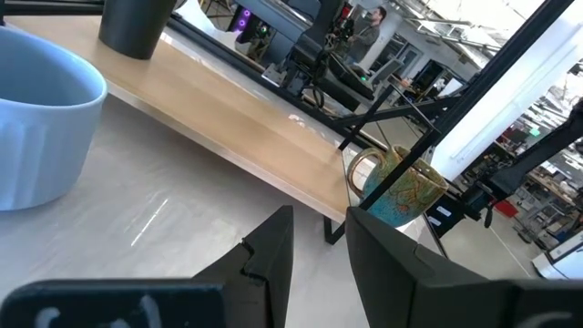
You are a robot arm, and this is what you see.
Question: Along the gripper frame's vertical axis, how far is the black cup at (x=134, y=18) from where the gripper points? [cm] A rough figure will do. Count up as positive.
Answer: 10

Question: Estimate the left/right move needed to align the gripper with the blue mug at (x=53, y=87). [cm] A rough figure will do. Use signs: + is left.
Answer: 19

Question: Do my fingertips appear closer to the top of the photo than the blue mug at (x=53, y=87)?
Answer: no

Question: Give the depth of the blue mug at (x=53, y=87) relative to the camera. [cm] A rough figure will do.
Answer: 21

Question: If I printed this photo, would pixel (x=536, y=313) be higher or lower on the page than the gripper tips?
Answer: lower

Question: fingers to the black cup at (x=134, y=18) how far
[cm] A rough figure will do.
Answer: 35

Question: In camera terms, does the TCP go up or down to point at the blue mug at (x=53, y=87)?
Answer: up

